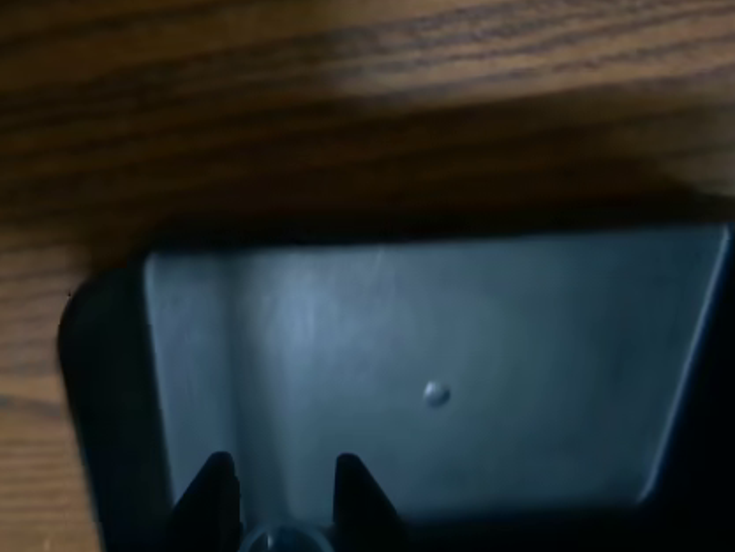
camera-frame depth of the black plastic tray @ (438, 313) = 16 cm
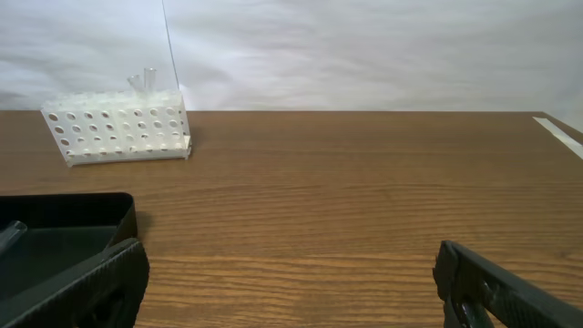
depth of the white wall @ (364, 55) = 57 cm
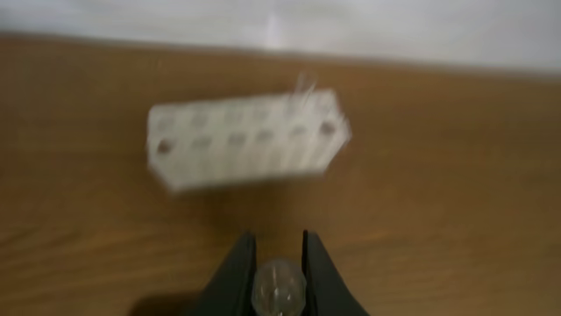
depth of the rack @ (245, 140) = 27 cm
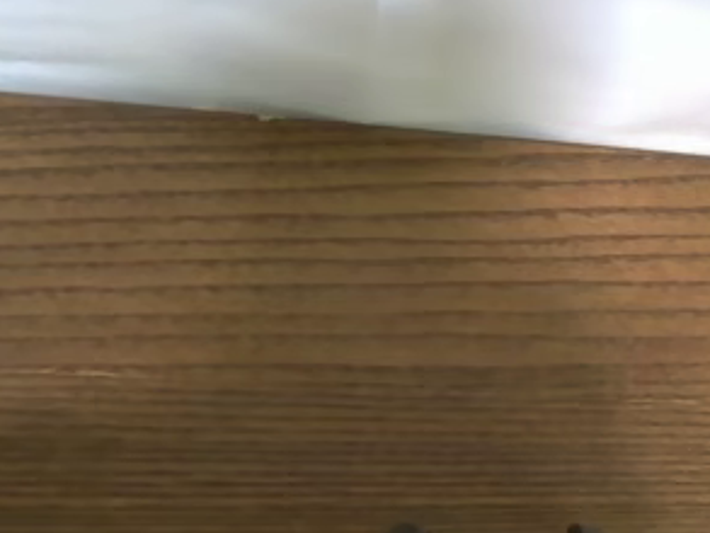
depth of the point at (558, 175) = 25 cm
